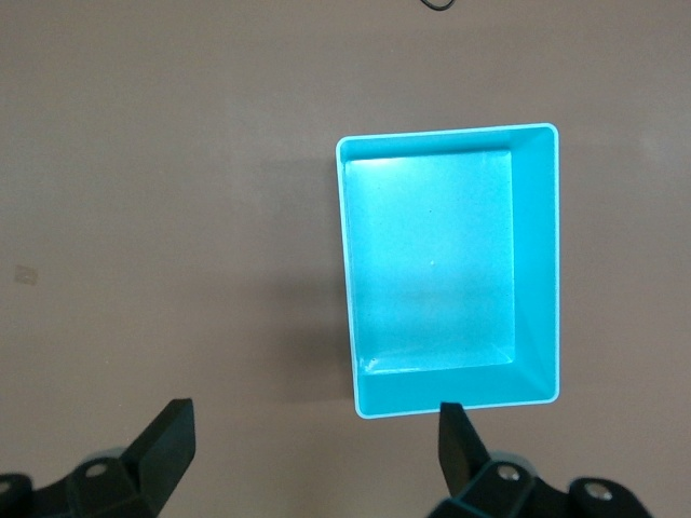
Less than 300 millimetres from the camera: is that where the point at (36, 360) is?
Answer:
No
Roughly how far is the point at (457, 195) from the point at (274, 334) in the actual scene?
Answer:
309 millimetres
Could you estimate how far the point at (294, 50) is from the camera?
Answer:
528 millimetres
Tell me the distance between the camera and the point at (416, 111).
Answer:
541 millimetres
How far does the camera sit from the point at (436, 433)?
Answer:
597 millimetres
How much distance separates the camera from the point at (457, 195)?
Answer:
557 millimetres
